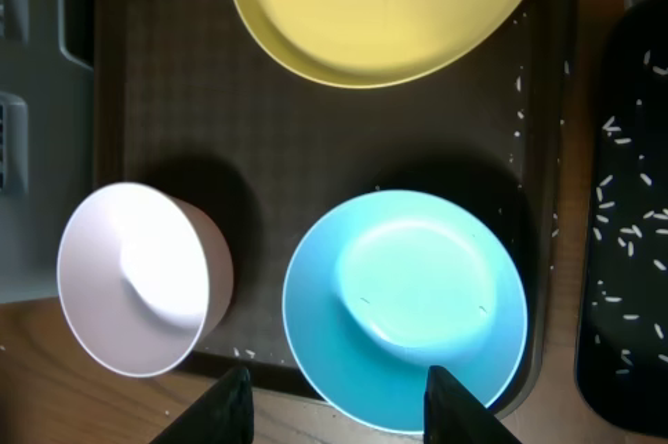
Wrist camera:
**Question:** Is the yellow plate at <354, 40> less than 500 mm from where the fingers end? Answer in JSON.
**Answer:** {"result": true}

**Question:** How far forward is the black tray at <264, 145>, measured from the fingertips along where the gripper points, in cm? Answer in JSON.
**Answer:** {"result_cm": 21.5}

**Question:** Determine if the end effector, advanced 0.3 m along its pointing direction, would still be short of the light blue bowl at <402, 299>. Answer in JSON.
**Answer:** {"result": false}

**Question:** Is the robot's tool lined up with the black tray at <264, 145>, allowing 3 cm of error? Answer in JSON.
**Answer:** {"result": false}

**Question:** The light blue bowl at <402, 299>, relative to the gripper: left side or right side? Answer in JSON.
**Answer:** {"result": "right"}

